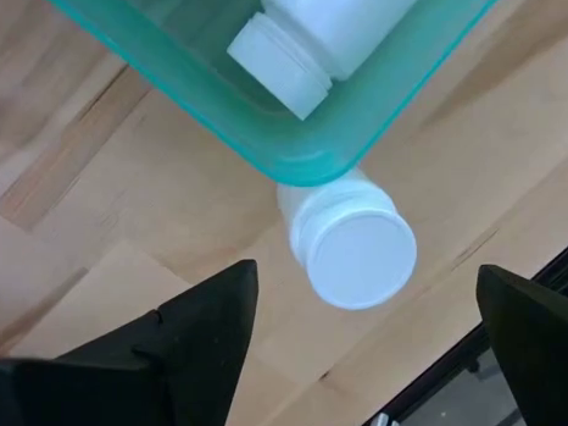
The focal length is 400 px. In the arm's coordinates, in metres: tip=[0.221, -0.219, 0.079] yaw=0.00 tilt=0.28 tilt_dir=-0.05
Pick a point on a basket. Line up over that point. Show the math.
Basket: pixel (308, 156)
Where the gripper would land: (355, 258)
Gap right in the picture ~ -0.009 m
Gap up in the picture ~ 0.028 m
Picture right, in the arm's axes = (cos(yaw), sin(yaw)) = (cos(0.00), sin(0.00)) = (1.000, 0.000)
Picture up, in the arm's axes = (-sin(yaw), cos(yaw)) = (0.000, 1.000)
Move = gap right * picture right + gap up * picture up = -0.009 * (1.000, 0.000) + 0.028 * (0.000, 1.000) = (-0.009, 0.028) m
Goal = tip + move = (0.221, -0.219) + (-0.009, 0.028) = (0.212, -0.191) m
Length of the move = sqrt((-0.009)**2 + 0.028**2) = 0.029 m
Lined up already (within 0.02 m)? 0.029 >= 0.02, so no
